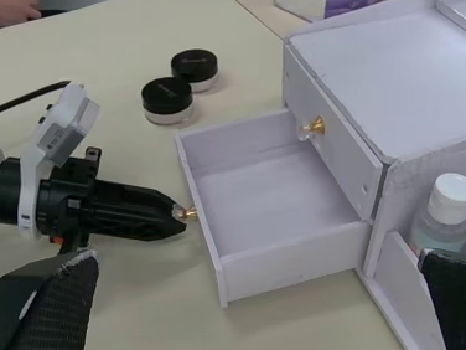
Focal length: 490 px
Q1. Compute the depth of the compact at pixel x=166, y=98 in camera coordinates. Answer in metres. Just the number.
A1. 0.487

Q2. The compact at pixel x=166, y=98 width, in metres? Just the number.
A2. 0.049

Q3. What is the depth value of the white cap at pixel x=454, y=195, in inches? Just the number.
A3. 10.2

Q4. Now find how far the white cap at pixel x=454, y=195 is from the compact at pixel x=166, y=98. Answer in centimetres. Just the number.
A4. 30.7

